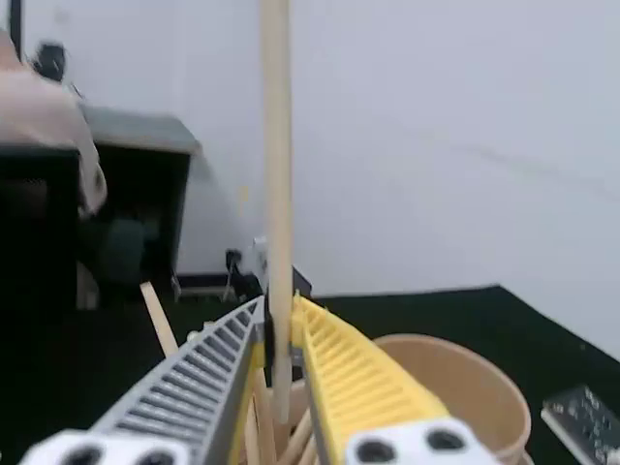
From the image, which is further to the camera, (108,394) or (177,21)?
(177,21)

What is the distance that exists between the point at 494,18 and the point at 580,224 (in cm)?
39.0

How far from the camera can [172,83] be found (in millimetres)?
1697

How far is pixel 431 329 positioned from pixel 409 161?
456mm

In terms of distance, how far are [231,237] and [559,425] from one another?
4.896 feet

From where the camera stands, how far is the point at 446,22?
2.825 feet

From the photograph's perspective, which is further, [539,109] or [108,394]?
[539,109]

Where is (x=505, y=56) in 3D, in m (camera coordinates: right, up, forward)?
(0.338, 0.302, 0.758)

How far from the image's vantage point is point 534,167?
2.356ft

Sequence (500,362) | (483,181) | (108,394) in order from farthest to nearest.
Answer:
(483,181) → (500,362) → (108,394)

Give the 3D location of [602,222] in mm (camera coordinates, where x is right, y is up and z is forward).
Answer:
(422, 14, 633)

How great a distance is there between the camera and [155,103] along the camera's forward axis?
1698mm

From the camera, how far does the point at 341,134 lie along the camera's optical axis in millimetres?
1146

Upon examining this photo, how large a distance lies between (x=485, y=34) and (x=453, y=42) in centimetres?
7.0

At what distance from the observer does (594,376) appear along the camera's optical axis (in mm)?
555

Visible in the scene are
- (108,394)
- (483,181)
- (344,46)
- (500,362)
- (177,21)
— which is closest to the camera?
(108,394)

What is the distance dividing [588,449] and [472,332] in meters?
0.211

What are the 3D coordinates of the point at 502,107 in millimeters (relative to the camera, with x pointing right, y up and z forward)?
(336, 217, 765)

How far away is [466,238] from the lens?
0.831 m

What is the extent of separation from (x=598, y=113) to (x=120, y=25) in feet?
5.124

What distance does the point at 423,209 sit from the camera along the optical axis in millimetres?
918

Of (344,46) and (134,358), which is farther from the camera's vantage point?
(344,46)

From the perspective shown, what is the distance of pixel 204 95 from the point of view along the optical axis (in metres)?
1.670
